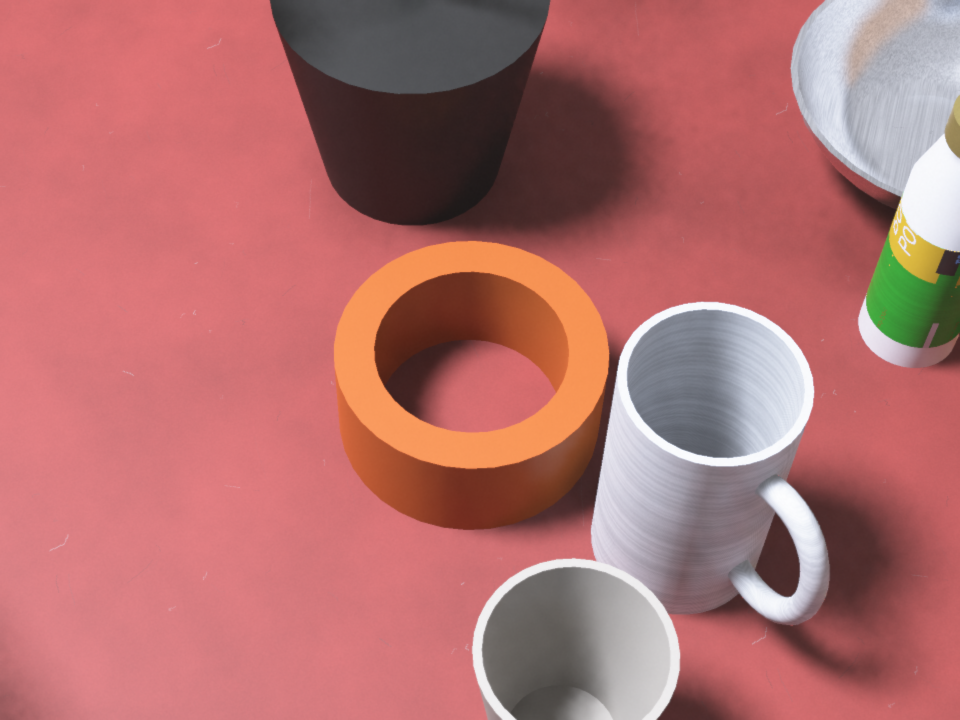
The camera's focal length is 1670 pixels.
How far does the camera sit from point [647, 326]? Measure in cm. Around 57.8 centimetres.
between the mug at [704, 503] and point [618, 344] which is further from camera Point [618, 344].
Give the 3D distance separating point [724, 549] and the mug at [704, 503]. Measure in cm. Around 3.8 centimetres.
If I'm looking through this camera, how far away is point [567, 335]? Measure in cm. Around 65.4 centimetres.
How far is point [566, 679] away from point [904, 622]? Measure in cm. Around 13.5 centimetres.
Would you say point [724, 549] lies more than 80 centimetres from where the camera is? No.
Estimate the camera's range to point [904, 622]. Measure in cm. Around 64.1 centimetres.
